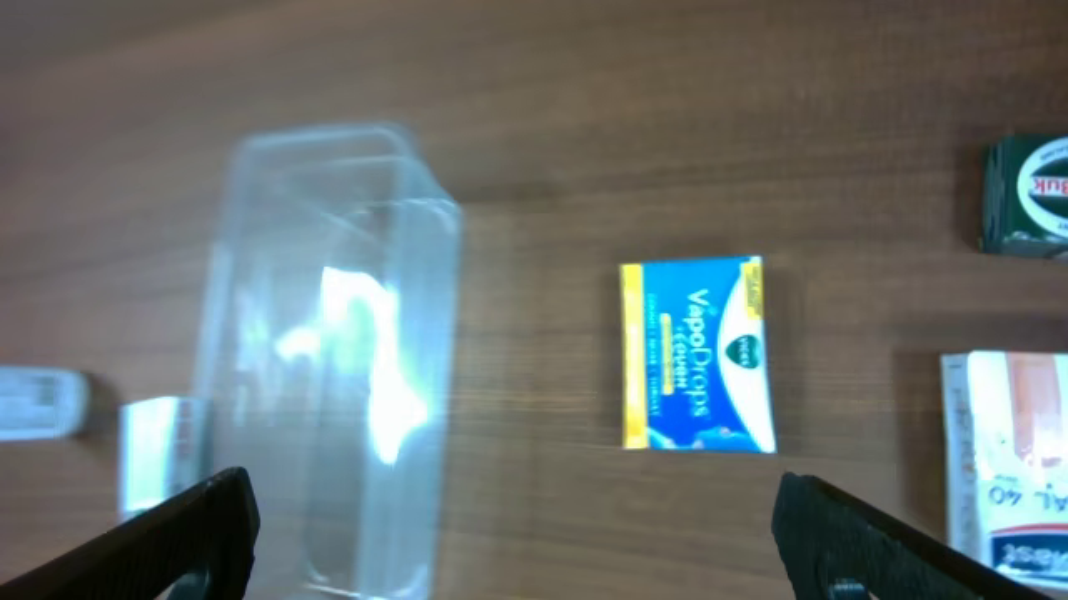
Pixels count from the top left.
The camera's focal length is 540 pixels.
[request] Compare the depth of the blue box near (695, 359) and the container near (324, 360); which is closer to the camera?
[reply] The blue box
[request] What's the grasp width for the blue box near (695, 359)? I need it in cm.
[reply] 7.8 cm
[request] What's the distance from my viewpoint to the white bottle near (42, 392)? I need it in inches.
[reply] 17.8 in
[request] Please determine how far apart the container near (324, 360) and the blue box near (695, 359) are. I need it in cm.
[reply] 27.6 cm
